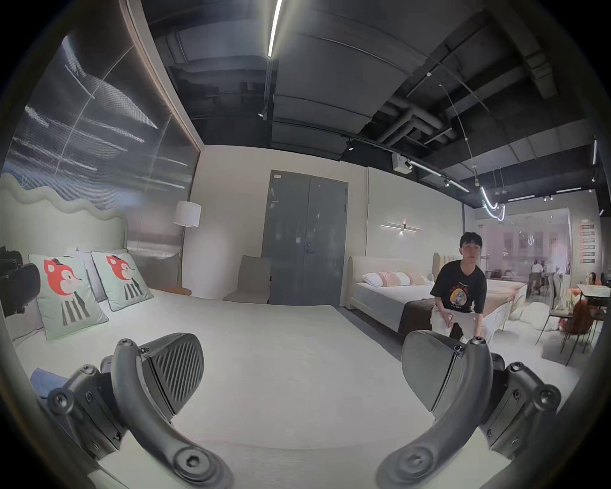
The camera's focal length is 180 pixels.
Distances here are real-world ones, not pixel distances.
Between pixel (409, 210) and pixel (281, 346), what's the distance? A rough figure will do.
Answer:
Around 13ft.
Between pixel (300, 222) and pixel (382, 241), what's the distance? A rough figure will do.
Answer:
Around 5ft.
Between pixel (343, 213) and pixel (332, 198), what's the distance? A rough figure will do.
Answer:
Around 1ft.
